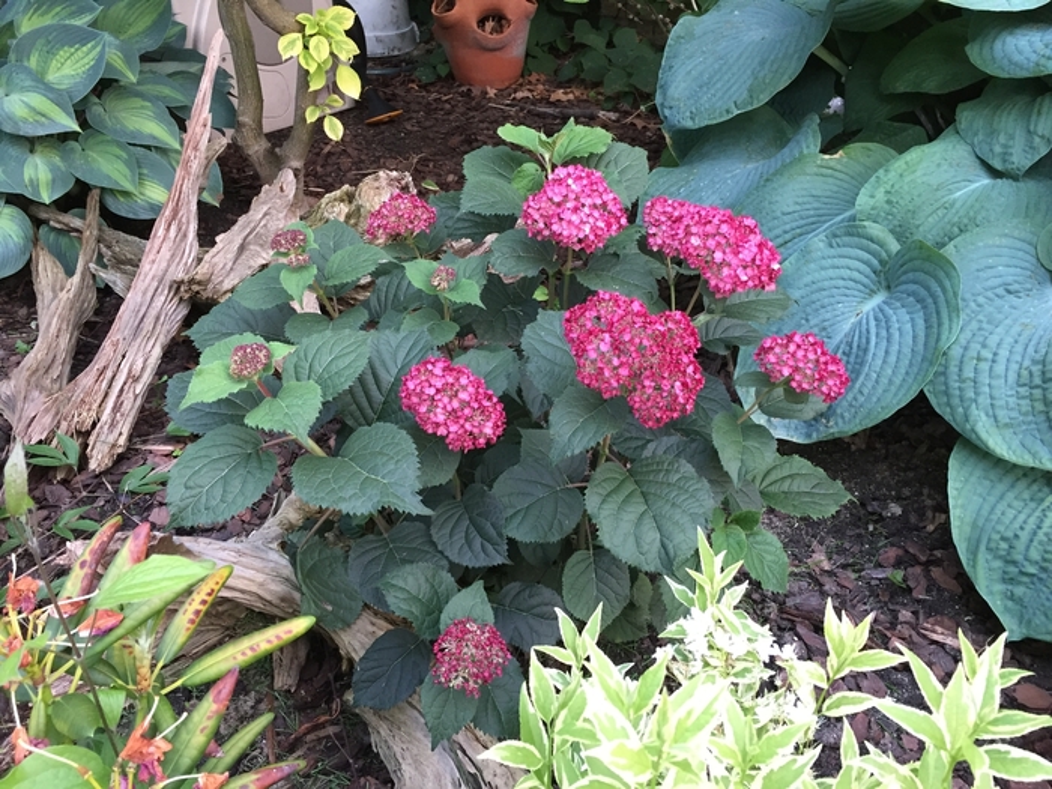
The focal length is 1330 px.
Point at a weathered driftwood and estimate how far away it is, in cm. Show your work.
Pixel: (139, 313)
Endpoints: (87, 463), (220, 33)
Span in the image = sqrt((220 - 87)^2 + (463 - 33)^2) = 450 px
Physical span: about 74.3 cm
Depth = focal length * physical span / span in the image = 1330 * 74.3 / 450 = 219.6 cm
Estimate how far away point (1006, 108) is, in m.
2.213
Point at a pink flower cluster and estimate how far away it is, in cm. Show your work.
Pixel: (636, 355)
Endpoints: (571, 308), (693, 399)
Span in the image = sqrt((693 - 571)^2 + (399 - 308)^2) = 152 px
Physical span: about 15.9 cm
Depth = focal length * physical span / span in the image = 1330 * 15.9 / 152 = 139.1 cm
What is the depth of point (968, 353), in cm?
201.4
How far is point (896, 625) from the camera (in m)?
1.984
